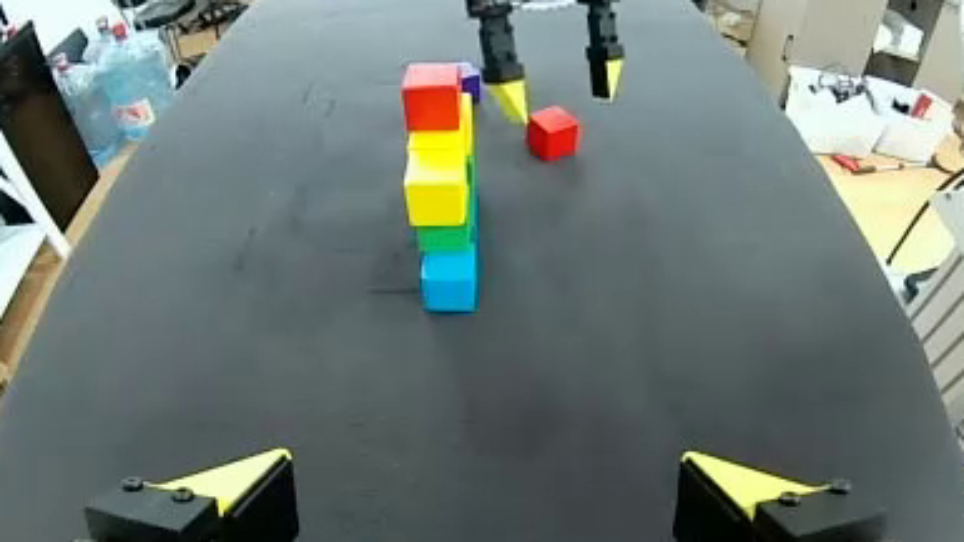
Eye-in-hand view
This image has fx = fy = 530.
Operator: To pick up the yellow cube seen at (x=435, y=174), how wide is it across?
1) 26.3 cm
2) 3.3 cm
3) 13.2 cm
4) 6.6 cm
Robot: 2
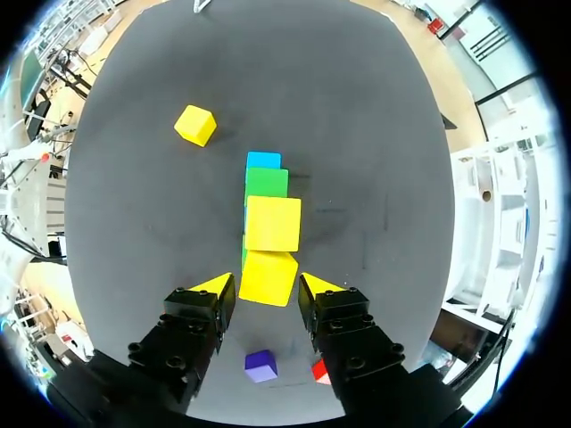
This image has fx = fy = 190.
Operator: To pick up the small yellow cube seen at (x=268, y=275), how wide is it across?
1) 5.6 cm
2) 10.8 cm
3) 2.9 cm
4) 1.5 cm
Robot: 3
